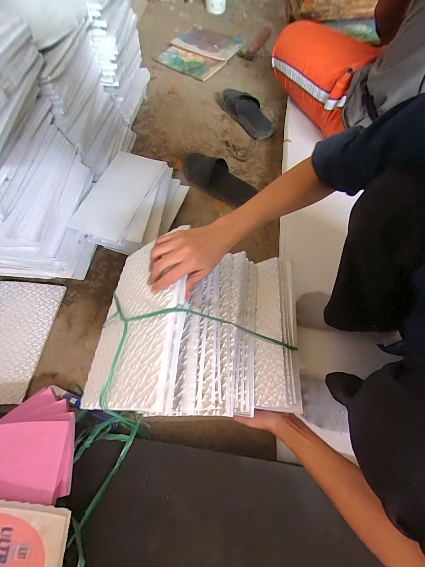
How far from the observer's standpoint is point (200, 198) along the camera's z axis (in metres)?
0.74

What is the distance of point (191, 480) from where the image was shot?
458 mm

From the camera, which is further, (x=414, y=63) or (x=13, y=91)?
(x=414, y=63)

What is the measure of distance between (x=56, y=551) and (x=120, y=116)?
102.4 cm

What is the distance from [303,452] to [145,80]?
1.26 m

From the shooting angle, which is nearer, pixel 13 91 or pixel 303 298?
pixel 13 91

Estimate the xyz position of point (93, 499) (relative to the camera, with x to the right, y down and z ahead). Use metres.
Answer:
(-0.209, 0.374, 0.437)

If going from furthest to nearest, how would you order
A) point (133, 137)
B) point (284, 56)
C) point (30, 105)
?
point (284, 56)
point (133, 137)
point (30, 105)

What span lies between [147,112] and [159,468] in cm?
110.7

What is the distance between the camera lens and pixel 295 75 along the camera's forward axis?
2.468ft

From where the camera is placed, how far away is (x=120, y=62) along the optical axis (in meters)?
0.66

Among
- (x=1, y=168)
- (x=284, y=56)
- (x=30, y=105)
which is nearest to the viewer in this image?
(x=1, y=168)

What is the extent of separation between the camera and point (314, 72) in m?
1.03

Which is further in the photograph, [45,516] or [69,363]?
[69,363]

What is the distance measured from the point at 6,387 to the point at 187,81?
123.9 centimetres

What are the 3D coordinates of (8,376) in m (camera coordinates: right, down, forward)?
(-0.444, 0.199, 0.529)

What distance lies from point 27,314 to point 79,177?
0.36 metres

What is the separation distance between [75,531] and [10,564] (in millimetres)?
82

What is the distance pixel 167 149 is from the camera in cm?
80.5

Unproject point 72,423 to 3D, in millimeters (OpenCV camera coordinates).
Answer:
(-254, 251, 446)

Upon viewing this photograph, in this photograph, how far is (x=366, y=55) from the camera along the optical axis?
3.245 ft

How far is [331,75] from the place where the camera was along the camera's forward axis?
1.06 meters

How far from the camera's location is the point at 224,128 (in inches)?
34.45
